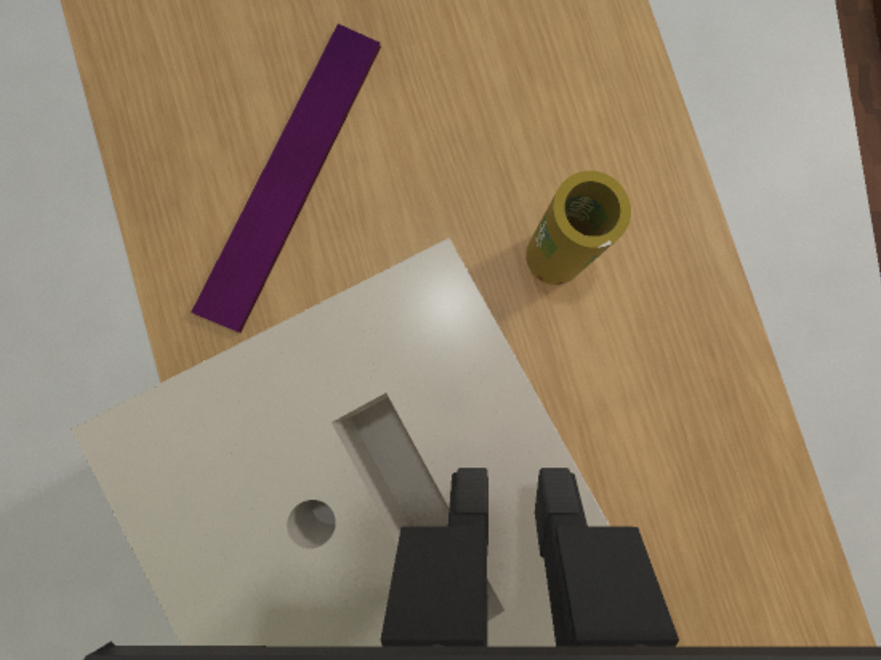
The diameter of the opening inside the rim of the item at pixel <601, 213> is 2 cm.
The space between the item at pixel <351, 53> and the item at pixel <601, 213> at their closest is 12 cm.
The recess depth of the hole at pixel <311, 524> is 3 cm.
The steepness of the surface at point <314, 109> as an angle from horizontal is 0 degrees.
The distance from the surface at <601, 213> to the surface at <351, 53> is 16 cm.
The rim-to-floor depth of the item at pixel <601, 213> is 6 cm.
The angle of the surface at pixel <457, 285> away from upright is 90 degrees.
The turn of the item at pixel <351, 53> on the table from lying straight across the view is 67 degrees.
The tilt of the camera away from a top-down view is 9 degrees.
